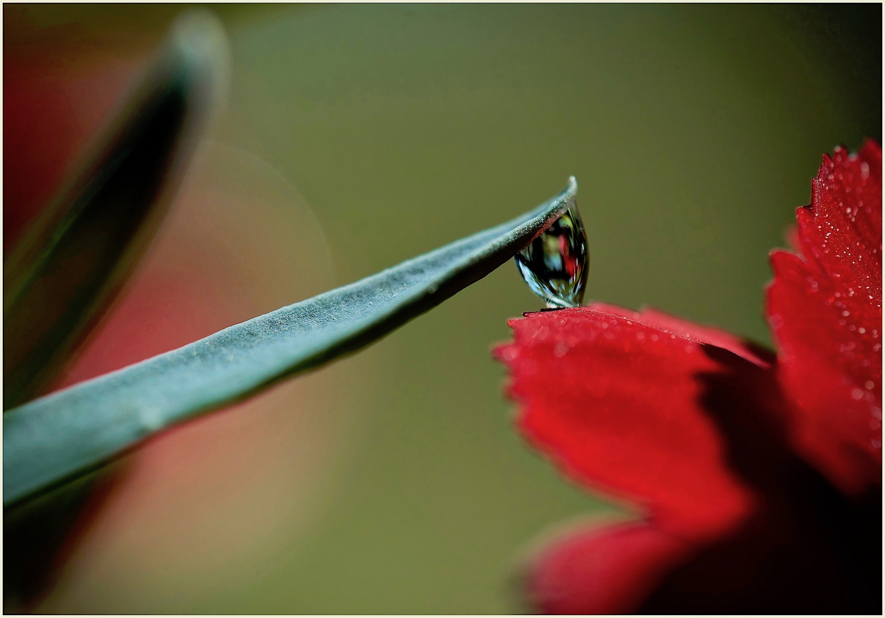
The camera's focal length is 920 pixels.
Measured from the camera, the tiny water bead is 4.1 cm away.
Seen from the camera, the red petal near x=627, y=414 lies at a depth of 3.2 cm.
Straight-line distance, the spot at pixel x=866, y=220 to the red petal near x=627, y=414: 1.1 cm.
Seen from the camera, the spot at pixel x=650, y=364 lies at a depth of 3.2 cm.
